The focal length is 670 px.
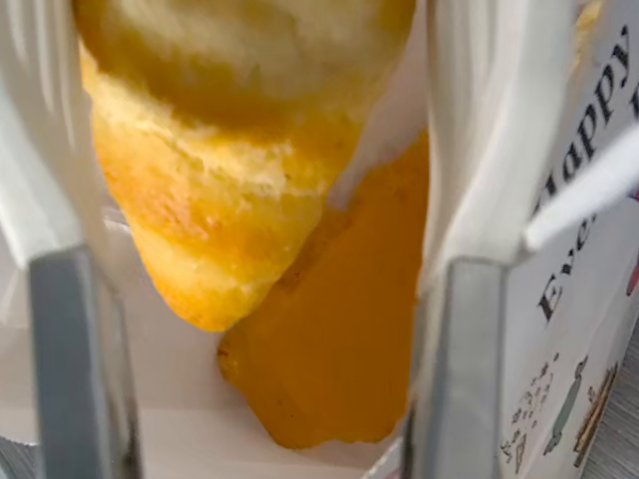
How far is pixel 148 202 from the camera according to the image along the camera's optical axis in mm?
109

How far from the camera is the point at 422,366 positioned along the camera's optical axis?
0.226ft

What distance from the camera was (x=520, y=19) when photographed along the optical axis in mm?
75

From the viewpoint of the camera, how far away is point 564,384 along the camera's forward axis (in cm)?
23.5

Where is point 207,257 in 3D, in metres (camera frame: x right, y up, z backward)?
(-0.020, -0.004, -0.115)

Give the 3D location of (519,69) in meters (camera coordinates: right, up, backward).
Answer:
(0.020, 0.016, -0.074)

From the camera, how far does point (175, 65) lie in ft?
0.318

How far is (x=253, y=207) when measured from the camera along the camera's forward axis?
0.359 feet

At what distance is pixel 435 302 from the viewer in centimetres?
7.0

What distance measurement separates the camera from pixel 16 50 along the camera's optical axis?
0.241 feet

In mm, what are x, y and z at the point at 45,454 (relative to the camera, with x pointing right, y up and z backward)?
(-27, -20, -63)

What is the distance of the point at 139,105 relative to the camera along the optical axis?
0.099 m
